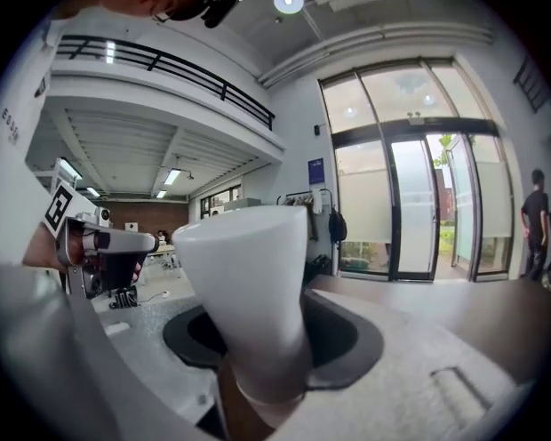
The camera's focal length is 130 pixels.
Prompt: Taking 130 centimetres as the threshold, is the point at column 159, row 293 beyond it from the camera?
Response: yes

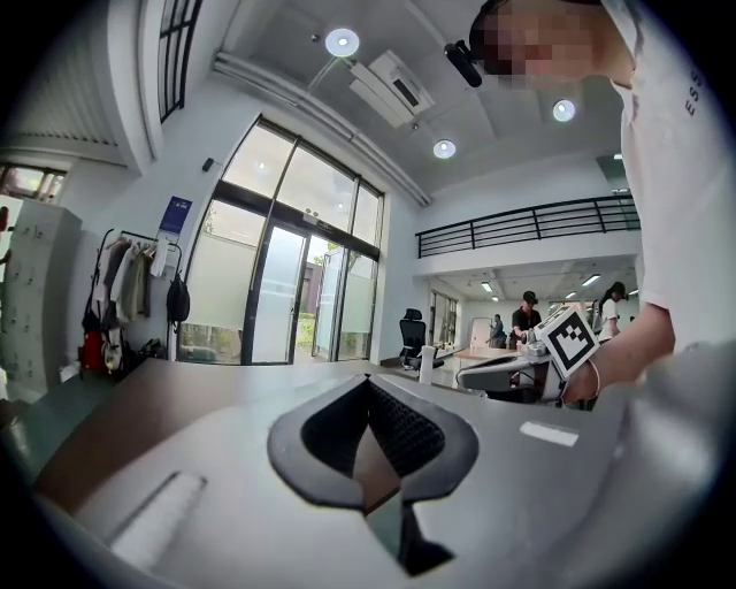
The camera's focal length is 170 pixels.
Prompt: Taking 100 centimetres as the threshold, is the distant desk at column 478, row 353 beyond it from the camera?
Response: yes

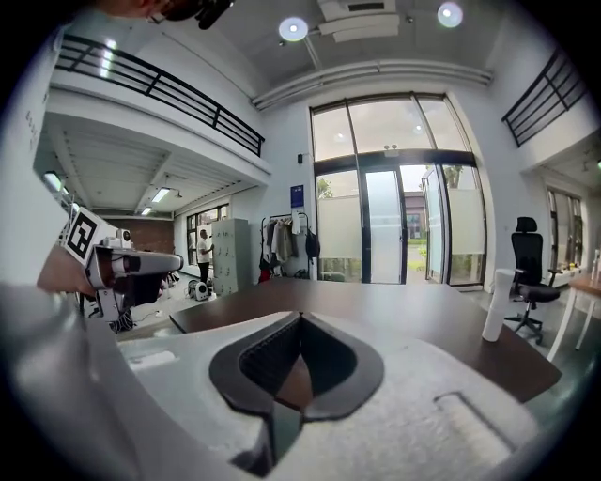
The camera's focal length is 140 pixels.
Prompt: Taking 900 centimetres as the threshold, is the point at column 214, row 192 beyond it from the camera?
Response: no

